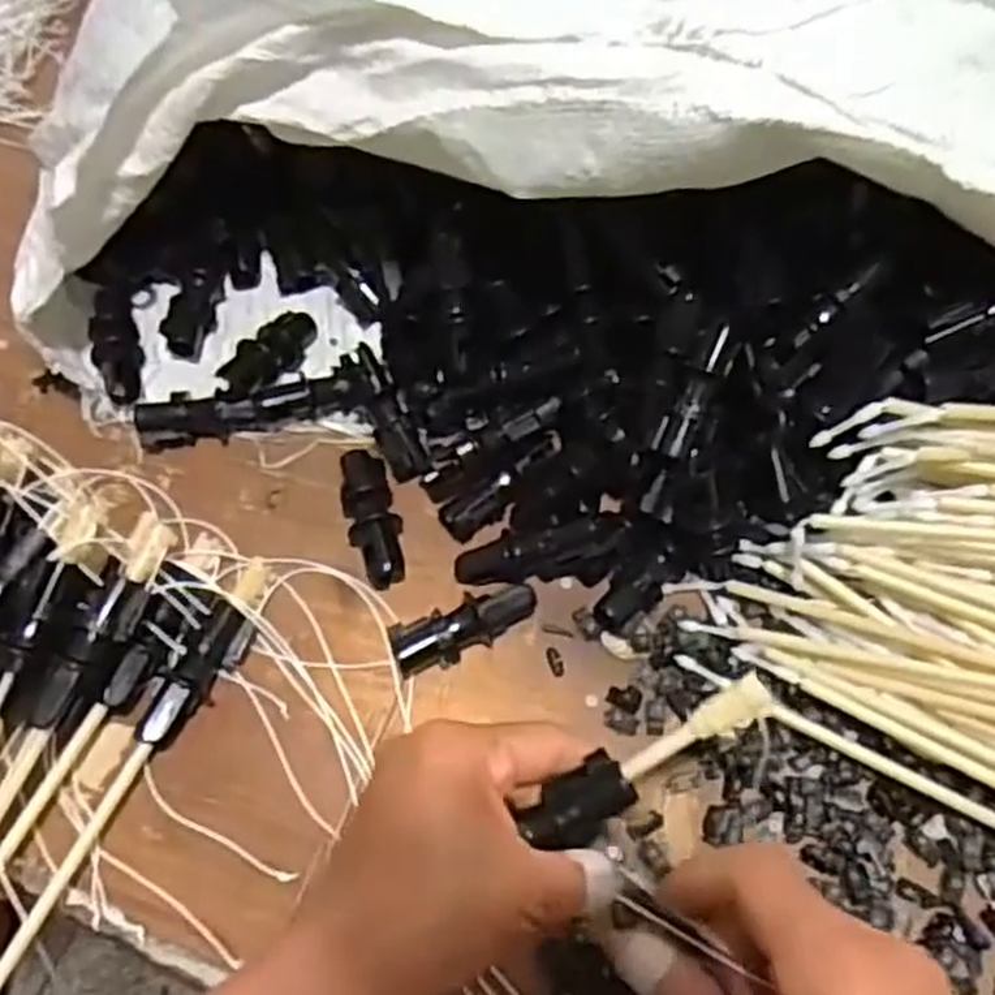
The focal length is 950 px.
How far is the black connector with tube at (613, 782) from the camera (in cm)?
30.8
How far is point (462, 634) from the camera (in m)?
0.412
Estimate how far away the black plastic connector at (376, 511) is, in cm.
44.8
